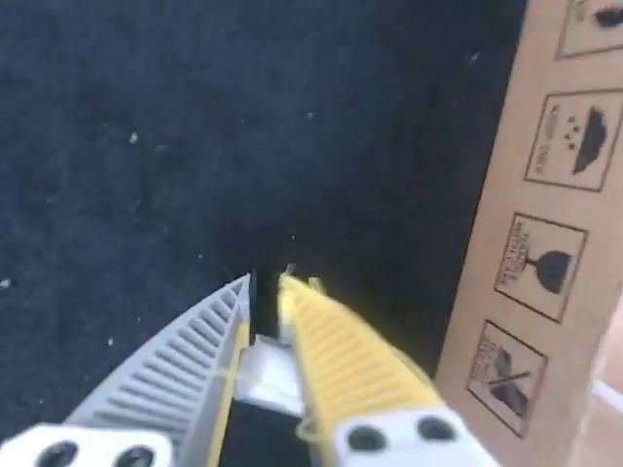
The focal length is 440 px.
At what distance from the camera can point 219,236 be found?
0.125 meters

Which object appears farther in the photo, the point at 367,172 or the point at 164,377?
the point at 367,172

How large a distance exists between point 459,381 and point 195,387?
0.092m

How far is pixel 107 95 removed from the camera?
11.1cm

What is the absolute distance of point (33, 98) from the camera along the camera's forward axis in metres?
0.107

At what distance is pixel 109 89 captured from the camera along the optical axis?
110 mm

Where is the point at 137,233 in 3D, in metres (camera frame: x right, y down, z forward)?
(-0.044, 0.001, 0.120)

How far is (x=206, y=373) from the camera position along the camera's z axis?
0.093m

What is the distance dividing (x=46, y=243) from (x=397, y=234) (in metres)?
0.099

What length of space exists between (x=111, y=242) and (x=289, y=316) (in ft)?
0.169

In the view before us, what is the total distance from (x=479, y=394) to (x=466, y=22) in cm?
11.0

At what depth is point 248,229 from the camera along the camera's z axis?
127 mm

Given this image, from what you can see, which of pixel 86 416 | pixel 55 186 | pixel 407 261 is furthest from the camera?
pixel 407 261

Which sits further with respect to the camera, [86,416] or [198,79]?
[198,79]

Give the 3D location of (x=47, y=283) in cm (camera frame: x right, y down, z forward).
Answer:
(-6.7, 1.4, 11.8)

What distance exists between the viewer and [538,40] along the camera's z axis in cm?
12.7

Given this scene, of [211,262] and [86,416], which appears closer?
[86,416]

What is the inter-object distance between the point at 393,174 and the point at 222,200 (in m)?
0.052

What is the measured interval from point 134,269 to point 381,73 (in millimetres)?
88

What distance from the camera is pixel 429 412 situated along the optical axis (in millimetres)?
81

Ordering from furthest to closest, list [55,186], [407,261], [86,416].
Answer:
[407,261] > [55,186] > [86,416]

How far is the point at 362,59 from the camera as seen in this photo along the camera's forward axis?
12.3 cm

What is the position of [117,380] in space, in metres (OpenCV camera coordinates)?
(-0.036, 0.030, 0.088)
